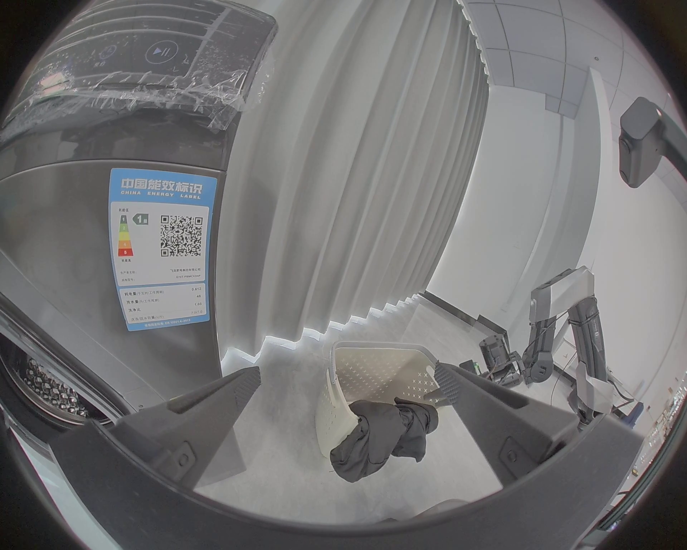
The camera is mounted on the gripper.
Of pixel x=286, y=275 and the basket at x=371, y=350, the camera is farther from pixel x=286, y=275.
